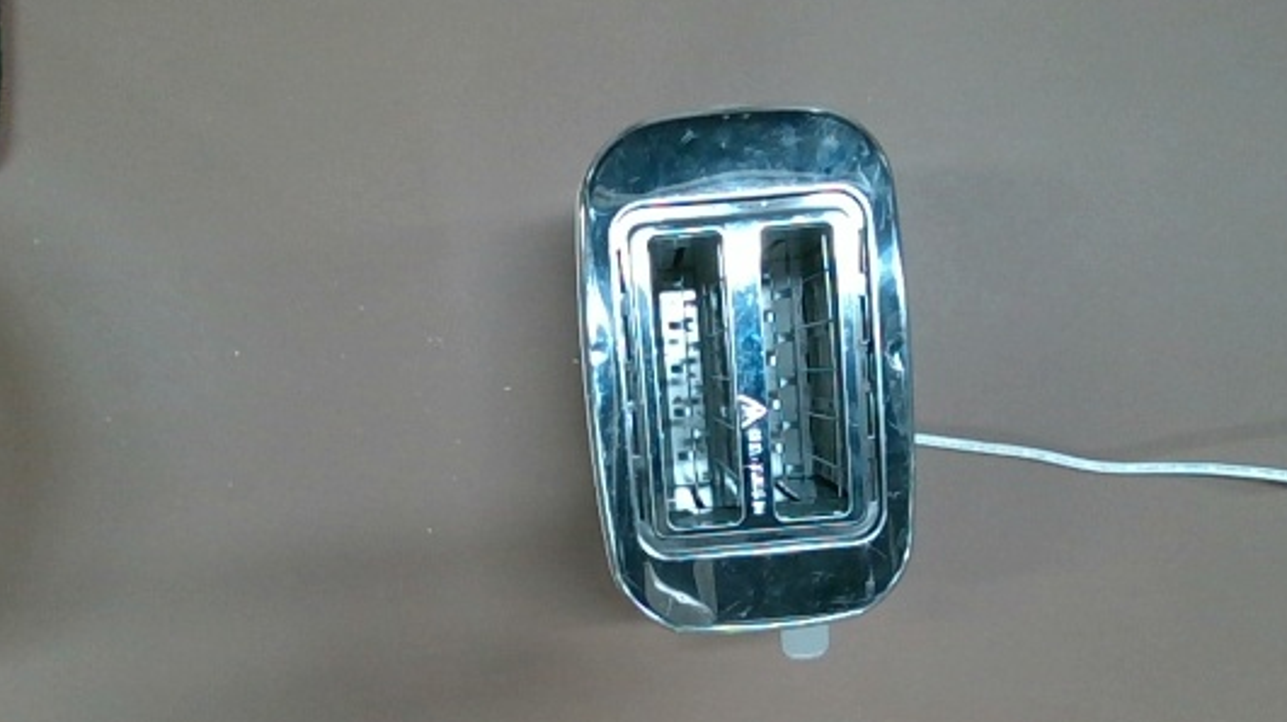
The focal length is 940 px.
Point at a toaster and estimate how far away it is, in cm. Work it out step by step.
Pixel: (747, 379)
Edges: (717, 112), (779, 627)
Apparent span = √((779 − 717)² + (627 − 112)²) = 519 px
Actual span ≈ 24.6 cm
Depth = focal length × actual span / apparent span = 940 × 24.6 / 519 = 44.6 cm
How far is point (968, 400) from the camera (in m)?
0.628
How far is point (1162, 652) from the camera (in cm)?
65.0
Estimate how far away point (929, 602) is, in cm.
64.5
